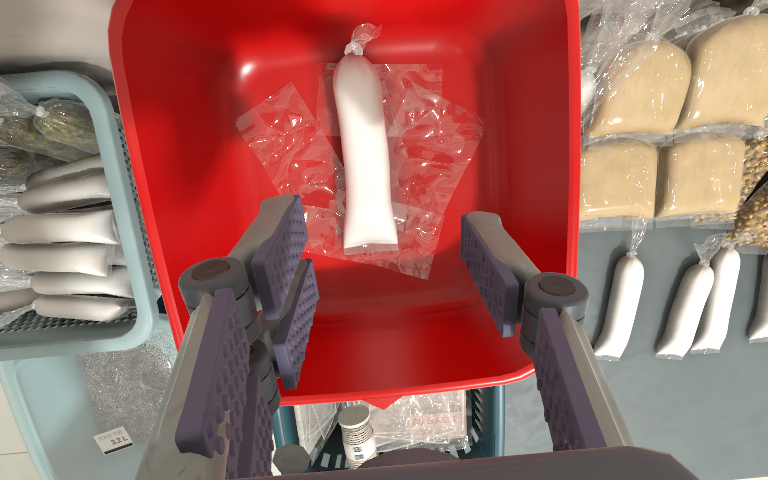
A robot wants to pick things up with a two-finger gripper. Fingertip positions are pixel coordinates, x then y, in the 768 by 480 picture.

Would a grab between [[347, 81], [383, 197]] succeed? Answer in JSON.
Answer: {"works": false, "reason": "too_narrow"}

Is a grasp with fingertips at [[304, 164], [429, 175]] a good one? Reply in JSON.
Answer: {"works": true}

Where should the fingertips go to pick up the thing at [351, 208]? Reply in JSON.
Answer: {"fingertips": [[325, 158], [407, 155]]}

